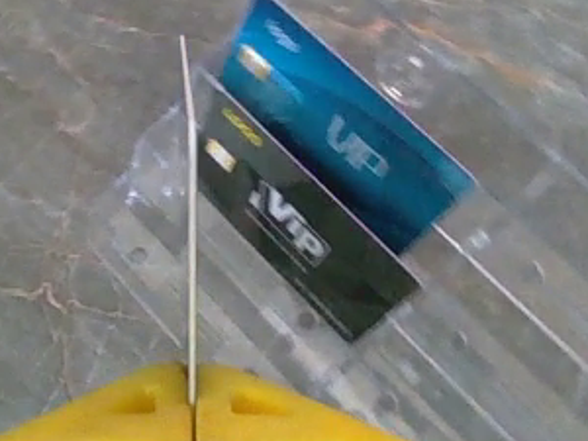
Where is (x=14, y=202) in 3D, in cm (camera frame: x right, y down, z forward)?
(-11.0, -0.7, 29.3)

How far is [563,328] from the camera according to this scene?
0.311 meters

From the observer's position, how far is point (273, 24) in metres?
0.231

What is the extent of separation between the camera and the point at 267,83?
0.245 metres

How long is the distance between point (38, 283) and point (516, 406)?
0.181 meters

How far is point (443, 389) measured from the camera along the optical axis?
295 mm

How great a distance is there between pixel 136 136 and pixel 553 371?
182 millimetres

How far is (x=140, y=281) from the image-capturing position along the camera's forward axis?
0.292 meters

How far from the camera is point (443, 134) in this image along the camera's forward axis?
0.330 meters

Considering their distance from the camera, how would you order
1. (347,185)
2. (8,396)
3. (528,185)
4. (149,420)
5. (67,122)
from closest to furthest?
(149,420)
(347,185)
(8,396)
(67,122)
(528,185)

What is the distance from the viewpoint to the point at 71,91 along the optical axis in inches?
12.23

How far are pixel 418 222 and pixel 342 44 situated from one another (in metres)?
0.126

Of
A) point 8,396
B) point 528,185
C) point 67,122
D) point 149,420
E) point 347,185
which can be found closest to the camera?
point 149,420

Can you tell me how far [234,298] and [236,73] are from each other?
0.089 meters

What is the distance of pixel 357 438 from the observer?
0.077 m

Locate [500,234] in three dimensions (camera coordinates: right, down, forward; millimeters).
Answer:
(81, 4, 319)

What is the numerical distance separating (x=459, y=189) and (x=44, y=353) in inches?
6.28

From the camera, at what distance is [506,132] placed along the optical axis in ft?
1.100

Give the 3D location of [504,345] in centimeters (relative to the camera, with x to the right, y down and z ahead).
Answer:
(7.7, 4.5, 30.5)

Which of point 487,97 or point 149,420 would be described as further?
point 487,97

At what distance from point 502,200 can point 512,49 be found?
7.3 cm

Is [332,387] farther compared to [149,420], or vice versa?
[332,387]

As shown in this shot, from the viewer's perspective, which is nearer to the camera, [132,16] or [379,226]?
[379,226]
